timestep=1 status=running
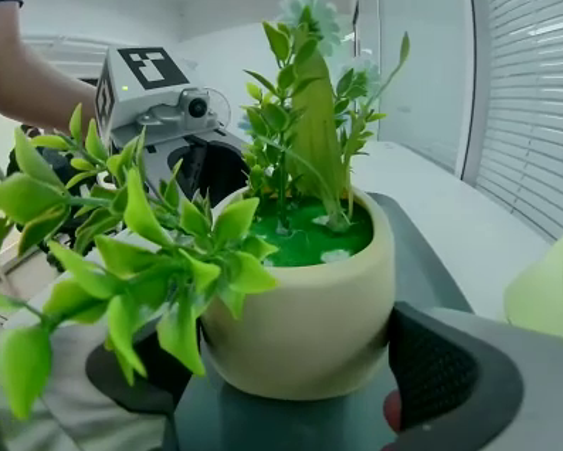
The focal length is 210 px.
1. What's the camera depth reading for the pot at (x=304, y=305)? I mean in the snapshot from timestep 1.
3 inches
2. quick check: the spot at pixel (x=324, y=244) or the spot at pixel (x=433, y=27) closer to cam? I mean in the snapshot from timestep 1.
the spot at pixel (x=324, y=244)
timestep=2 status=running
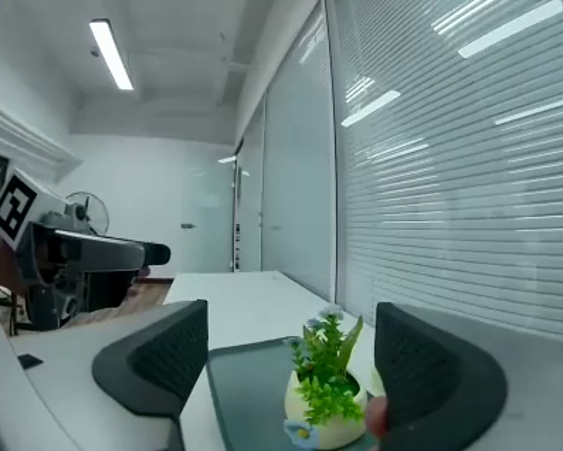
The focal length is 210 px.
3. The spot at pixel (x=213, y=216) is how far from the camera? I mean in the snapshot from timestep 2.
127 inches
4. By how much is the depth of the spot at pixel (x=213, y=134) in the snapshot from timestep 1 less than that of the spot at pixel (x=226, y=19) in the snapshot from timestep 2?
54 inches
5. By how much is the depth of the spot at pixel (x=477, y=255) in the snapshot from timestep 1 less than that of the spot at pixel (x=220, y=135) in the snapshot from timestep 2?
118 inches
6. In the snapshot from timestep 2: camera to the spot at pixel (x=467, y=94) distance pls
12 inches
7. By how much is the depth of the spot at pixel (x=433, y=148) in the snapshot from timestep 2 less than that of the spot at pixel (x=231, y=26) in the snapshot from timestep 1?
75 inches
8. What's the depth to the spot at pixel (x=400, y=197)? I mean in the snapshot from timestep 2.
20 inches
